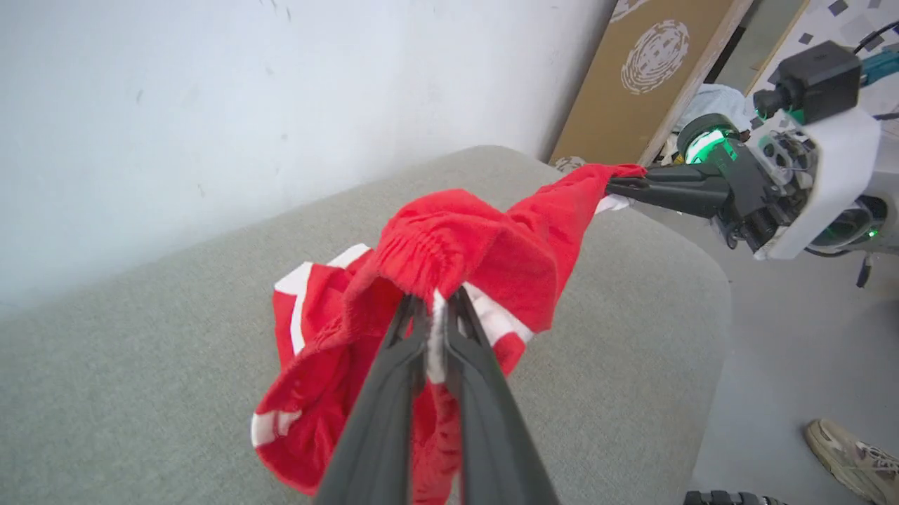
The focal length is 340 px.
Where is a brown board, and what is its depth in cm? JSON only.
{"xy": [647, 71], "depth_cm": 86.5}
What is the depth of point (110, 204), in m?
0.381
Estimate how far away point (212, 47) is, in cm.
36.3
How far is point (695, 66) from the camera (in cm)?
79.2
